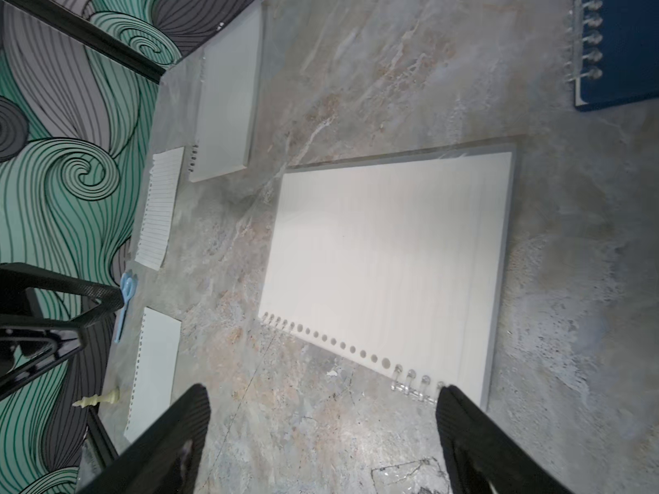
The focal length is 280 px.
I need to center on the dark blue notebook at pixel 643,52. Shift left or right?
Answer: right
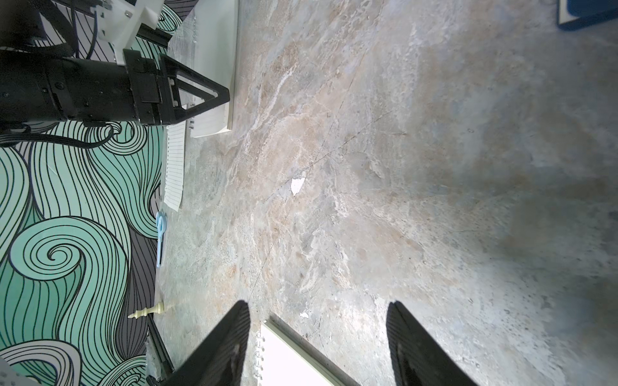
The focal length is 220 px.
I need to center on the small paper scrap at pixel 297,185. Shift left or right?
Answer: left
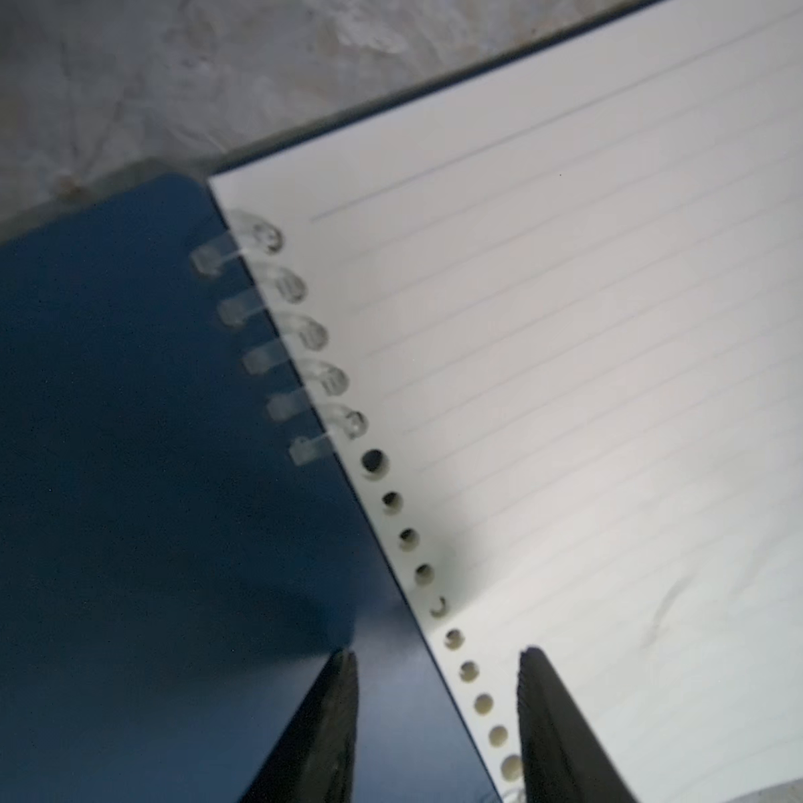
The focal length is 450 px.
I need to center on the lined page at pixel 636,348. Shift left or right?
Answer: right
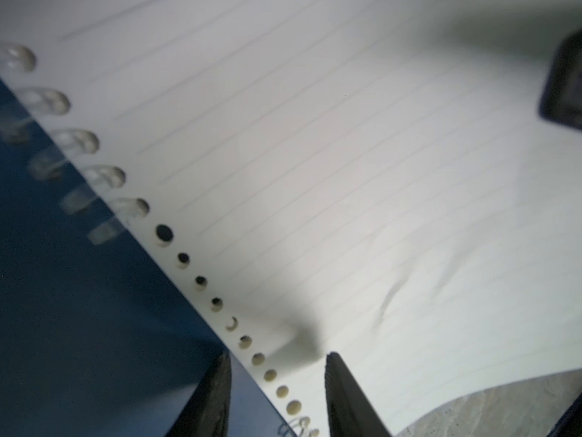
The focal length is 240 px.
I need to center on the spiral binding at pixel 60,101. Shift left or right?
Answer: left
